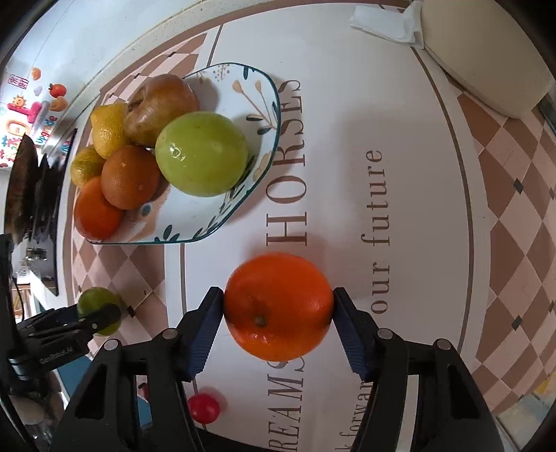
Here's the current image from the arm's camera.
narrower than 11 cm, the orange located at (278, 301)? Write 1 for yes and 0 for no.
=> 1
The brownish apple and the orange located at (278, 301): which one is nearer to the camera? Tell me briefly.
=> Pretty sure it's the orange.
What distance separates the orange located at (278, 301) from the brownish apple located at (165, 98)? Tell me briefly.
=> I'd say 15.2 cm.
